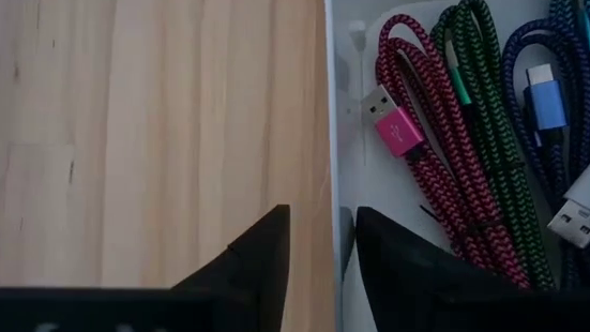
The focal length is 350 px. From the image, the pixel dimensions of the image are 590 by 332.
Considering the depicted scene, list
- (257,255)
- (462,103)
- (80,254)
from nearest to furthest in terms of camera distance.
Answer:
(257,255) < (462,103) < (80,254)

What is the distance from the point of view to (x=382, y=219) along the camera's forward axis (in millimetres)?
94

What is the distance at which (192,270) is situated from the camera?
6.62 inches

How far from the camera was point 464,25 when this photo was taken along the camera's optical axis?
12.7cm

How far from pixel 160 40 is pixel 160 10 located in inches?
0.65

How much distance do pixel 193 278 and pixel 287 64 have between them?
0.411ft

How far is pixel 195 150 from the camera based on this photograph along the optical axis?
6.78 inches

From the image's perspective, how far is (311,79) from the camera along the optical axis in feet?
0.537

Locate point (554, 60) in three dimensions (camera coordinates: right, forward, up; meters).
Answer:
(0.097, 0.127, 0.039)

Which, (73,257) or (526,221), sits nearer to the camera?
(526,221)

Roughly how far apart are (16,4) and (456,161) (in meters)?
0.250

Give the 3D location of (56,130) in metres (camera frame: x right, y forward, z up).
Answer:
(-0.130, 0.189, 0.020)

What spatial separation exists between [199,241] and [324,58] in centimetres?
10.6

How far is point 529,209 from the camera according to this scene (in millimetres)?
118

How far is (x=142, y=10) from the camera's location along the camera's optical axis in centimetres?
18.4

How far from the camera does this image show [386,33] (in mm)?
136

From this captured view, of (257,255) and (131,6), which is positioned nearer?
(257,255)
